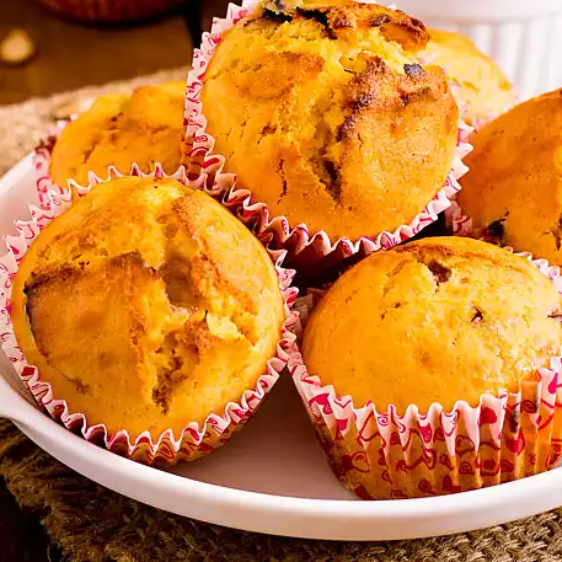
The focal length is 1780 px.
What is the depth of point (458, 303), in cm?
43.0
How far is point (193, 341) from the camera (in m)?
0.419
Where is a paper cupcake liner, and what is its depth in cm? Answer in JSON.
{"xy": [97, 431], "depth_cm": 42.2}
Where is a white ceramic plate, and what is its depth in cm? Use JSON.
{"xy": [284, 434], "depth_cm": 45.5}
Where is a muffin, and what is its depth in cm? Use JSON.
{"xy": [442, 368], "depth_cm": 41.8}
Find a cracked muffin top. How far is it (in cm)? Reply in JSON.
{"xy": [146, 305], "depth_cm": 41.9}
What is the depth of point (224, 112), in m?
0.454
